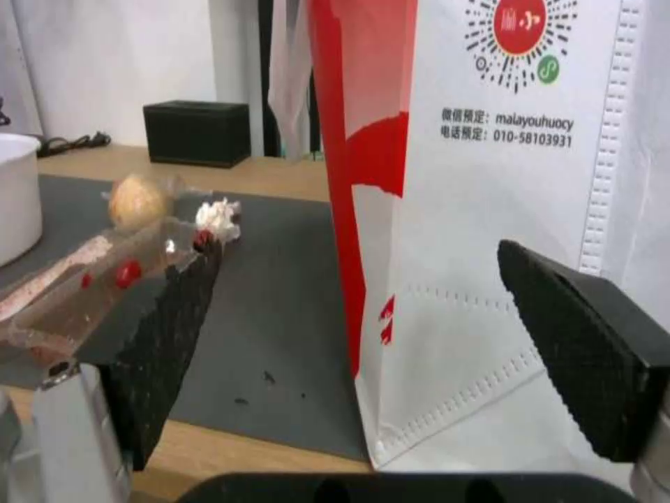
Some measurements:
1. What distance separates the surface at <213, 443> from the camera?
~9.5 inches
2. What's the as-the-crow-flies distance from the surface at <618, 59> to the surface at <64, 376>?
~8.0 inches
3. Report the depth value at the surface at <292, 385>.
~11.1 inches
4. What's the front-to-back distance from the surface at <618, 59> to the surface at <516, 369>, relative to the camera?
~1.5 inches
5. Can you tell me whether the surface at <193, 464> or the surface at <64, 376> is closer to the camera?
the surface at <64, 376>
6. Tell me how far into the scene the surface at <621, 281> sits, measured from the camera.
~6.3 inches
